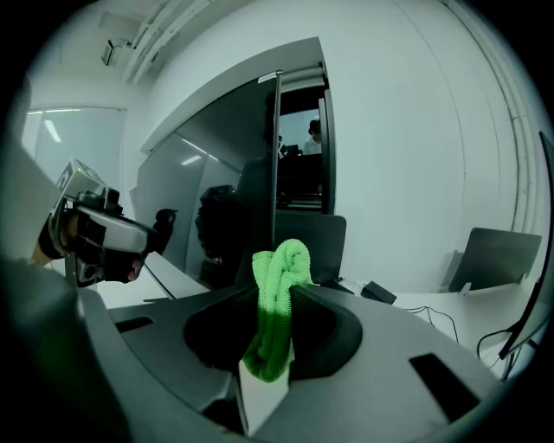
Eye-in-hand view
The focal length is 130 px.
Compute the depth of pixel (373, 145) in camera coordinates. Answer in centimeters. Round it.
31
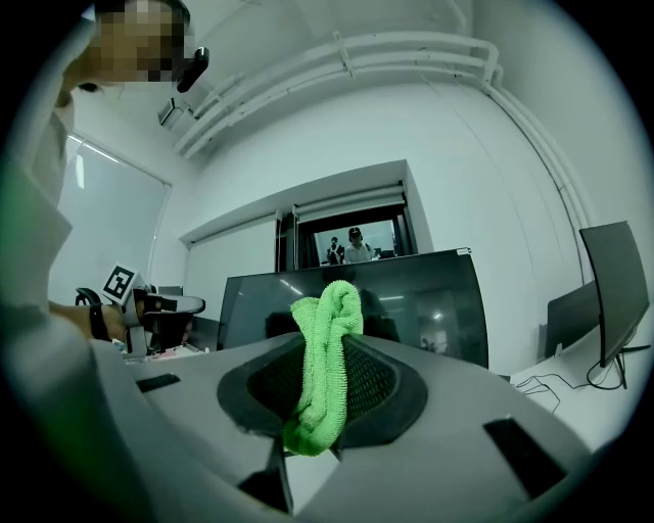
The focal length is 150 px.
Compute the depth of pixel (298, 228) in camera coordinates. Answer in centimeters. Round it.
104
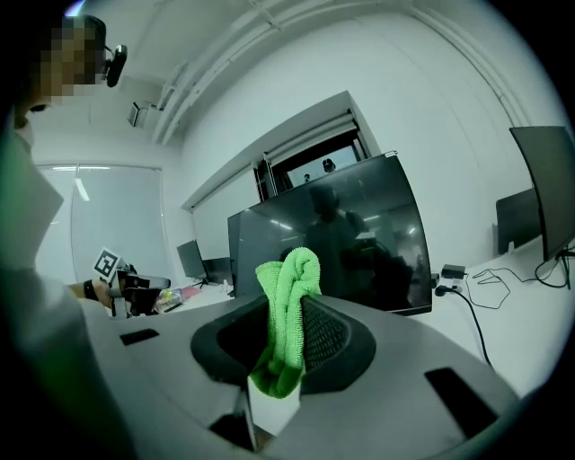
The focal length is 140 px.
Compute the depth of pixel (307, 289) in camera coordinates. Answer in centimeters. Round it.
9
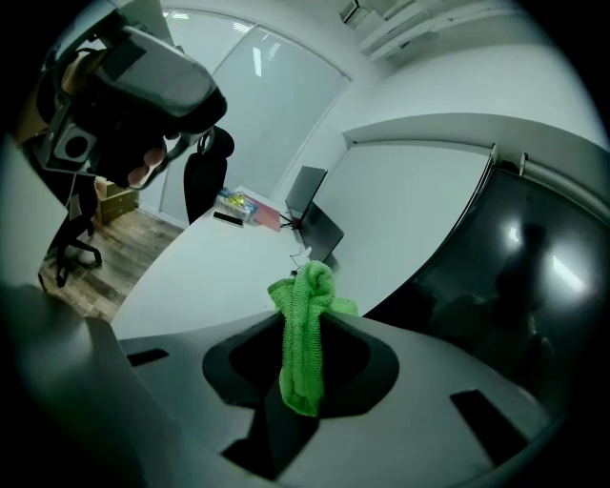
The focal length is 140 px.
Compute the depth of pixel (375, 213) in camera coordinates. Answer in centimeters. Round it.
77
